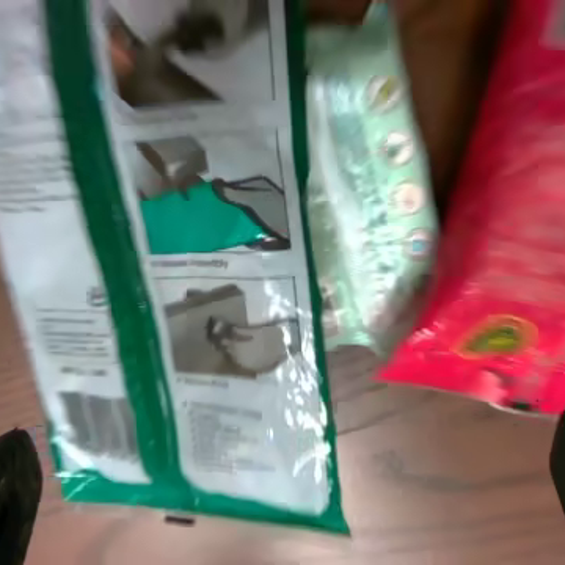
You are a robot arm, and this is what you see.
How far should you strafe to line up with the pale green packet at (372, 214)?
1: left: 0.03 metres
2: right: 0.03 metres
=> 2
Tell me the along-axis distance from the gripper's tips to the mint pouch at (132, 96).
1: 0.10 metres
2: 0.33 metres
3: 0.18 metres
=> 1
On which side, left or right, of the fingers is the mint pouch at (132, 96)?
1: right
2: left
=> 2
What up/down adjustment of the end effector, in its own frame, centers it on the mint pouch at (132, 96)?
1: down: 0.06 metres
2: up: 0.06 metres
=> 2
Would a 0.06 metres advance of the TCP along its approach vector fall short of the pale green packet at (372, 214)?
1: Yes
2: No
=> 1
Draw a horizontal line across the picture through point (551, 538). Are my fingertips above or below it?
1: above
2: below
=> 1
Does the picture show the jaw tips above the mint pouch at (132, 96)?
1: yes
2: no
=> 2
